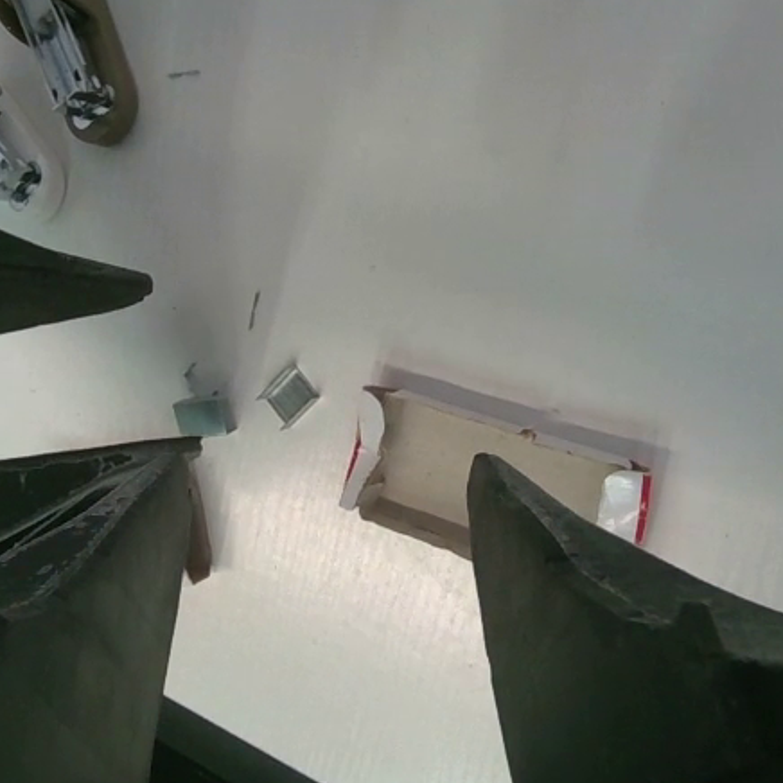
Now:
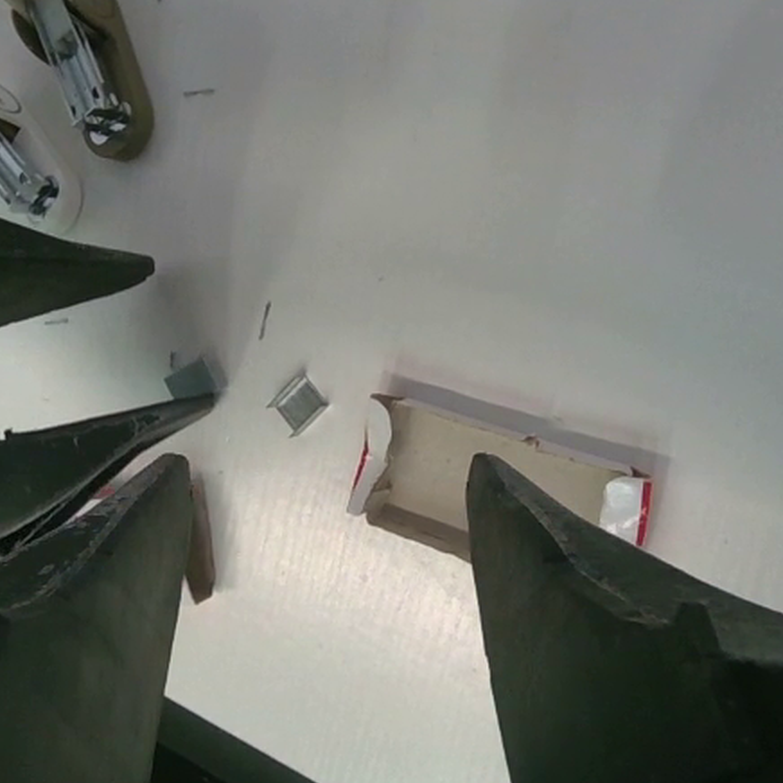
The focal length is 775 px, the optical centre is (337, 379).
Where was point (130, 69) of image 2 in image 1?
[113, 50]
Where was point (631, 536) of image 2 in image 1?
[630, 531]
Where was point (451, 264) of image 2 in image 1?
[445, 252]
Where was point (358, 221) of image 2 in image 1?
[349, 208]
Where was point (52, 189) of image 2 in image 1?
[35, 175]
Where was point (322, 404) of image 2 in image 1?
[313, 396]
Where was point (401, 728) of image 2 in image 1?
[396, 724]
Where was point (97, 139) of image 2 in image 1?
[80, 123]
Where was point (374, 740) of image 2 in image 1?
[369, 736]
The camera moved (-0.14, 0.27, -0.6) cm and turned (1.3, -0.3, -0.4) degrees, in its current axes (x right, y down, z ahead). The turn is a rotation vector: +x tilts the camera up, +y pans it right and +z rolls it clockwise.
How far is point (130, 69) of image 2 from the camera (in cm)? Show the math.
Same point in image 1: (113, 50)
Lens distortion: small
Corrected for the turn = (113, 50) rotated by (-1.3, 0.3, 0.4) degrees = (122, 70)
Disparity in x = 122 - 130 = -8 px, too small to triangulate
Depth ≈ 26.4 cm
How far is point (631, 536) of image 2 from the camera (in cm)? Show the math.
Same point in image 1: (630, 531)
Lens distortion: small
Corrected for the turn = (630, 531) rotated by (-1.3, 0.3, 0.4) degrees = (635, 552)
Disparity in y = 552 - 536 = 16 px
Pixels from centre = 552 - 379 = 173 px
Depth = (focal length × move down - pixels from centre × move ahead) / disparity = (775 × 0.27 - 173 × (-0.6)) / 16 = (209.25 - (-103.8)) / 16 = 313.05 / 16 = 19.6 cm
